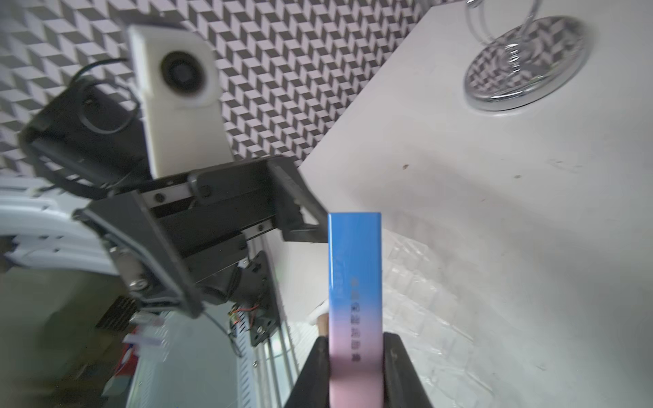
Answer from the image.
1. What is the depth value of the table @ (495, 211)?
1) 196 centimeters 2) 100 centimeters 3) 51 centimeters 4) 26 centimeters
4
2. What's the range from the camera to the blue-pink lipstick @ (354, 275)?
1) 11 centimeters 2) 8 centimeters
2
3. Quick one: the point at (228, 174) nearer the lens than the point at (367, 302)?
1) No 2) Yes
1
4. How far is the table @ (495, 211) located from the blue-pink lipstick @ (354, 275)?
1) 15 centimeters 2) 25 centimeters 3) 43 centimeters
2
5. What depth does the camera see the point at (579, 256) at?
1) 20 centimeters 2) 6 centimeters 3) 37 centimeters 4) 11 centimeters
1
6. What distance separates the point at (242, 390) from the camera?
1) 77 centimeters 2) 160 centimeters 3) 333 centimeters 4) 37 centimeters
4
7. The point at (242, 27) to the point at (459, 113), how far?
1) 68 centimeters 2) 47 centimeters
2
